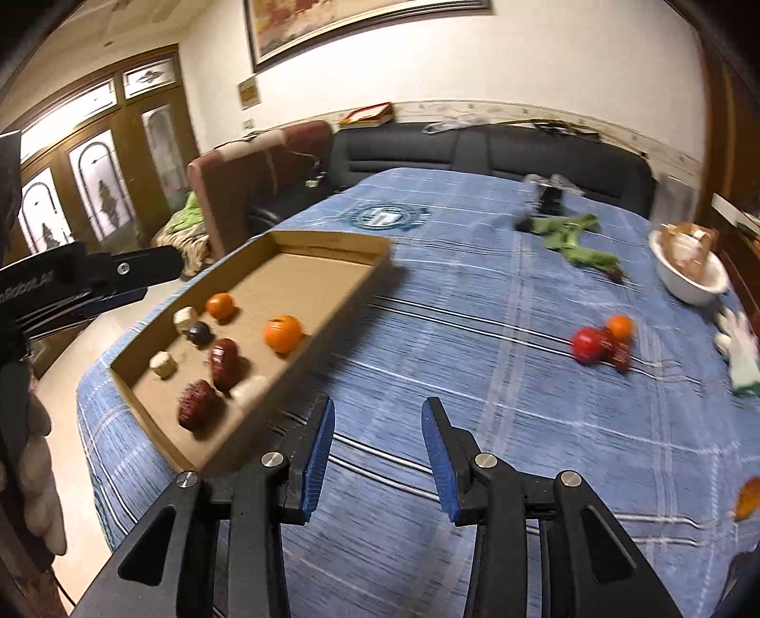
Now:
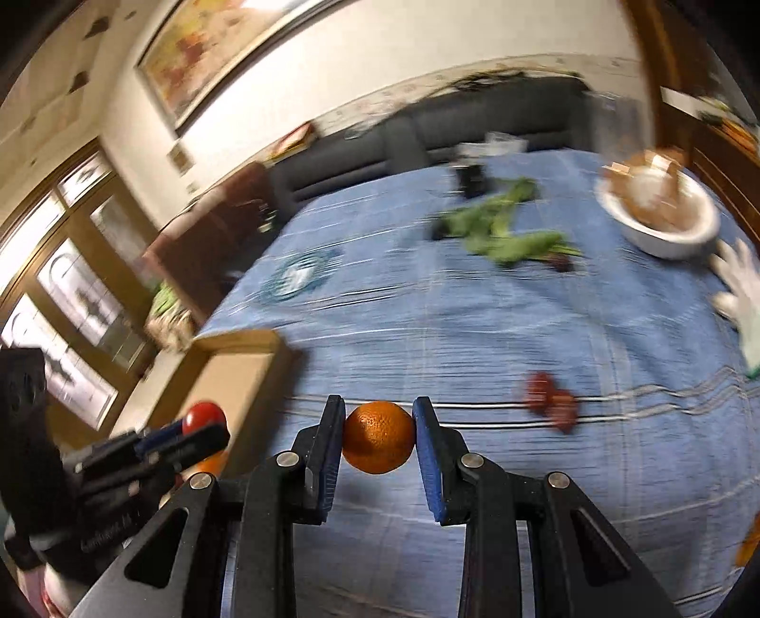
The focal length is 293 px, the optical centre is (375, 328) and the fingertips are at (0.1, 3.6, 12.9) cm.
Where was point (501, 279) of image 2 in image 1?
[575, 270]
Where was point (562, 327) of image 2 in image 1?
[617, 310]
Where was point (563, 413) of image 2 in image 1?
[623, 355]
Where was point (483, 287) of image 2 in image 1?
[564, 269]
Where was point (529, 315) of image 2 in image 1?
[594, 296]
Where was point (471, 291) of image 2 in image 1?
[556, 269]
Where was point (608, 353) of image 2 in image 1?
[646, 335]
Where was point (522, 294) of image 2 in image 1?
[590, 281]
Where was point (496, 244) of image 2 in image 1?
[572, 247]
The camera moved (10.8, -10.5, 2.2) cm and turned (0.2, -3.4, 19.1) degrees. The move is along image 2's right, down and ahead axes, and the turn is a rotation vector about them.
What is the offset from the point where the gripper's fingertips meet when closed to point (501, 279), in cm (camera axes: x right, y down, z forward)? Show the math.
In image 1: (575, 270)
Lens distortion: too large to triangulate
Depth ≈ 26.2 cm
Right of the camera ≈ 12.2 cm
Down from the camera ≈ -4.7 cm
From the fingertips = (right, down, depth) − fingertips = (12.2, -4.7, 26.2) − (0.1, 3.6, 12.9) = (12.1, -8.3, 13.3) cm
Would the fingertips close on that exact spot? no
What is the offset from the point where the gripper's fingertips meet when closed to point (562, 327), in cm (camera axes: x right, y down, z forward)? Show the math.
In image 1: (617, 310)
Lens distortion: too large to triangulate
Depth ≈ 19.7 cm
Right of the camera ≈ 14.8 cm
Down from the camera ≈ 0.0 cm
From the fingertips = (right, down, depth) − fingertips = (14.8, 0.0, 19.7) − (0.1, 3.6, 12.9) = (14.7, -3.6, 6.8) cm
Would the fingertips close on that exact spot? no
